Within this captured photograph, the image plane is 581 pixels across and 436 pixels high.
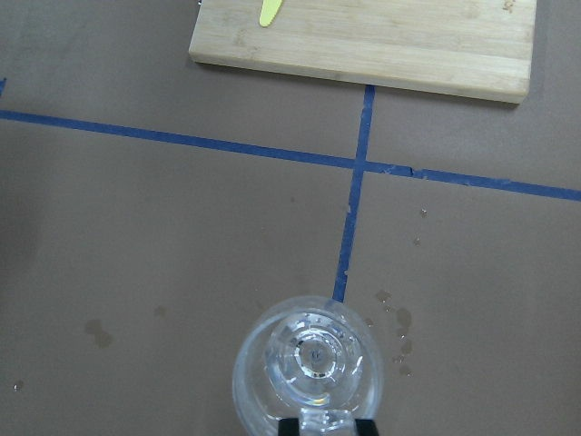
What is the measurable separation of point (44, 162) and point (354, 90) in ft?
1.077

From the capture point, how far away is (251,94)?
16.89 inches

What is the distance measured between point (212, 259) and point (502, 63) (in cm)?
32.8

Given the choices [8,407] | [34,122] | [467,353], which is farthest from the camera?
[34,122]

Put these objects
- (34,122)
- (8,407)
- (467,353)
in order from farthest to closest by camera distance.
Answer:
1. (34,122)
2. (8,407)
3. (467,353)

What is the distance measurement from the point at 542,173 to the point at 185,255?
1.114ft

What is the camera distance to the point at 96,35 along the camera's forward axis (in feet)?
1.519

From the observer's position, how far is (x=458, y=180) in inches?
15.36

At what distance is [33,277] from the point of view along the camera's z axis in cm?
41.0

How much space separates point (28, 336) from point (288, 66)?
0.361 meters

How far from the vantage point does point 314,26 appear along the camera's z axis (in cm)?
41.8

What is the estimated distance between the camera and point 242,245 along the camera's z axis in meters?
0.397

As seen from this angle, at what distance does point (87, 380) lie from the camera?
0.384 meters

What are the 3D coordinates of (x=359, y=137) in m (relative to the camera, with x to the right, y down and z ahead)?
(0.066, -0.077, 0.408)

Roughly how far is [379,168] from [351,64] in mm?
104

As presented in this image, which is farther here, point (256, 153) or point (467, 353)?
point (256, 153)

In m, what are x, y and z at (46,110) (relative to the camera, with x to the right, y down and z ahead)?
(-0.263, -0.114, 0.450)

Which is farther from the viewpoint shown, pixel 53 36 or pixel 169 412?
pixel 53 36

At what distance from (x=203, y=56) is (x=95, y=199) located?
0.181m

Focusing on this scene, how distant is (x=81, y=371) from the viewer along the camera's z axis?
1.267 feet

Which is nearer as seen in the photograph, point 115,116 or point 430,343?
point 430,343

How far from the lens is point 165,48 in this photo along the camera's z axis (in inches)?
17.75

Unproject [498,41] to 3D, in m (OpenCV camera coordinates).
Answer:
(0.196, -0.166, 0.397)
